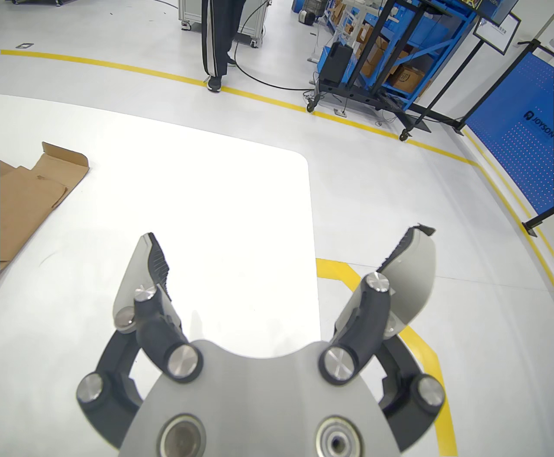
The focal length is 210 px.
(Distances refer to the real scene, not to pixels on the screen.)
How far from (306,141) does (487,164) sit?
7.833ft

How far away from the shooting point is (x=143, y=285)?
0.282 feet

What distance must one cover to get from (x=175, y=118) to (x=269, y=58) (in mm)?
1716

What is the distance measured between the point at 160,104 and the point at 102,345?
1.754m

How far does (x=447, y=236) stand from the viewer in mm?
1400

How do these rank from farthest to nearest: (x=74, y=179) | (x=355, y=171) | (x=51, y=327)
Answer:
(x=355, y=171)
(x=74, y=179)
(x=51, y=327)

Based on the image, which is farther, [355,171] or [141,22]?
[141,22]

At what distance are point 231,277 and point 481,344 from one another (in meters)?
1.529

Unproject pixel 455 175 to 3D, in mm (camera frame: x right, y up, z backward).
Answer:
(1816, 464, -1894)

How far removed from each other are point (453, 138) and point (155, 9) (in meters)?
4.250

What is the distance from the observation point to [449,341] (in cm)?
99.4

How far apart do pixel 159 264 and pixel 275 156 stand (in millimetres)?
367

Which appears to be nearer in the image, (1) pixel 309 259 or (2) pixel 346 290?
(1) pixel 309 259

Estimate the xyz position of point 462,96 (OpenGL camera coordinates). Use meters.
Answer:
(2.466, 1.614, -2.390)

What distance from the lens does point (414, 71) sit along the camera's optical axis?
2176 millimetres

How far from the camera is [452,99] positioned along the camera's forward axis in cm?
243.8

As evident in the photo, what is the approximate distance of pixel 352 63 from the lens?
1973 mm

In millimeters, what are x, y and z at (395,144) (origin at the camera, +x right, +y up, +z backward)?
(1227, 758, -1934)

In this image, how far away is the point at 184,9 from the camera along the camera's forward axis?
2.227m

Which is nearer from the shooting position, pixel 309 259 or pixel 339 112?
pixel 309 259

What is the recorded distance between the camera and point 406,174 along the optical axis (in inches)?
66.44

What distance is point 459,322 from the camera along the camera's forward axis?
1063 millimetres

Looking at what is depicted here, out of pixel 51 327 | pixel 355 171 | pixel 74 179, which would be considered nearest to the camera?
pixel 51 327
